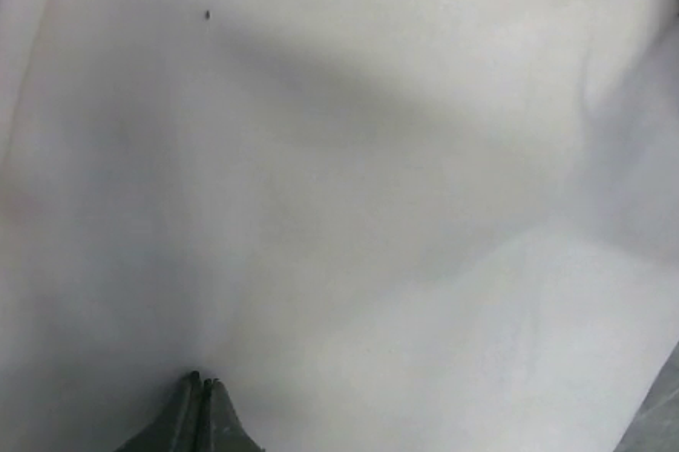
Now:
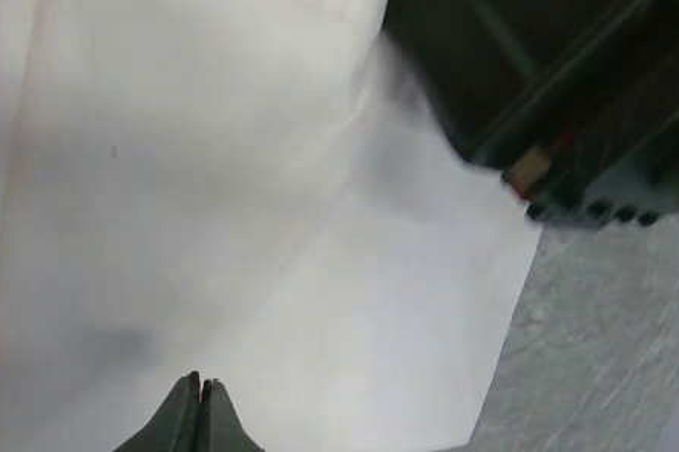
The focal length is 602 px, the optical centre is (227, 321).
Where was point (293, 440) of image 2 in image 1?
out of view
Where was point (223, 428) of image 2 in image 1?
on the gripper
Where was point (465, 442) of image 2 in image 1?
out of view
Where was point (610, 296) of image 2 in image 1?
out of view
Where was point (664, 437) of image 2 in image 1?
out of view
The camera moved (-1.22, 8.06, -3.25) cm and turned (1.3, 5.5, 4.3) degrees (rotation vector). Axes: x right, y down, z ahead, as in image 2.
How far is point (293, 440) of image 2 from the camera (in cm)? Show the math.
Same point in image 1: out of view, so can't triangulate
Depth ≈ 25.9 cm
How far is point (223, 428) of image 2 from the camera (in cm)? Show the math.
Same point in image 1: it moves with the camera, so can't triangulate
Depth ≈ 10.7 cm
